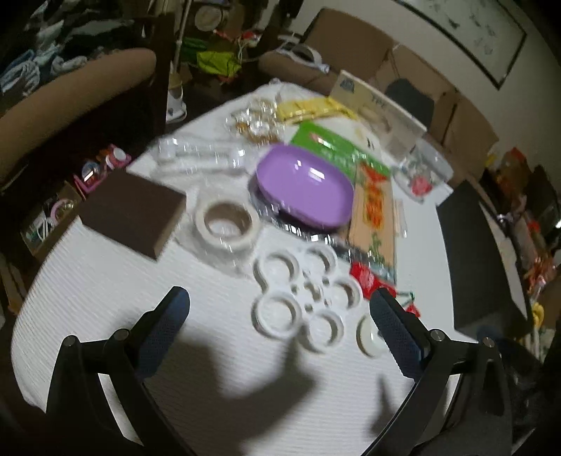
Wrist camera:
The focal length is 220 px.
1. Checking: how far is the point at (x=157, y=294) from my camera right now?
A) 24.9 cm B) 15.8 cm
B
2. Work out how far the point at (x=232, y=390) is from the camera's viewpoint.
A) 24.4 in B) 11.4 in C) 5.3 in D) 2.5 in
C
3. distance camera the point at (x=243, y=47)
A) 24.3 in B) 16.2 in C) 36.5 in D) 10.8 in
C
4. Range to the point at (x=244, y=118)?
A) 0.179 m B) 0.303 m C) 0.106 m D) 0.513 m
B
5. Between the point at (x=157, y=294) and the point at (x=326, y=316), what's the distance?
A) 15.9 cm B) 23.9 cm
A
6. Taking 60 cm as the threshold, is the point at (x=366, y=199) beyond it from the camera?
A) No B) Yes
A
